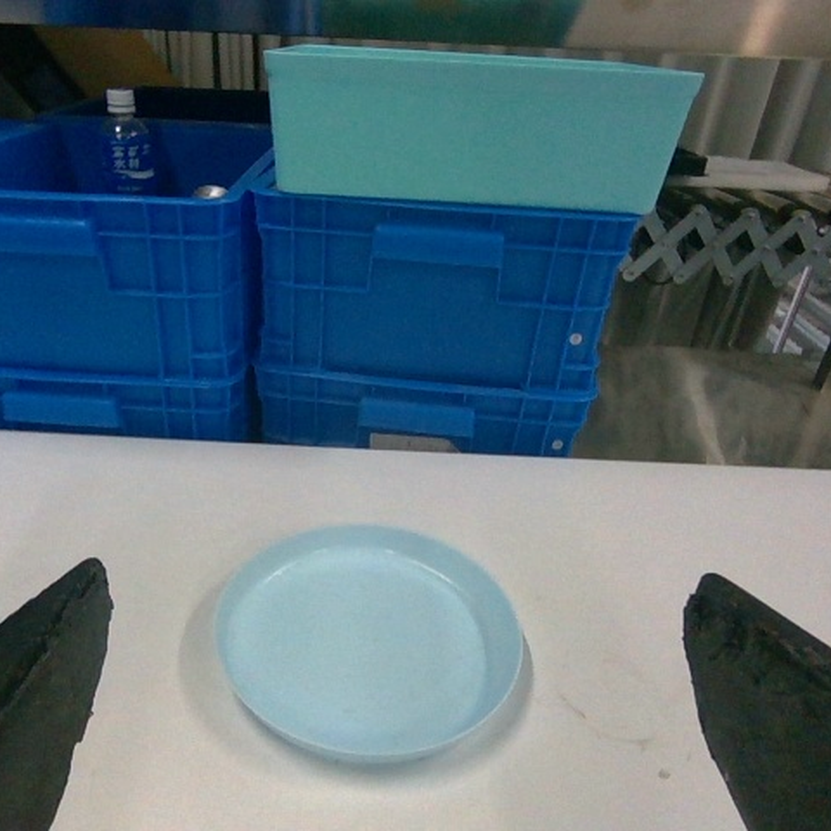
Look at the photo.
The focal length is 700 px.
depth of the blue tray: 42.8 cm
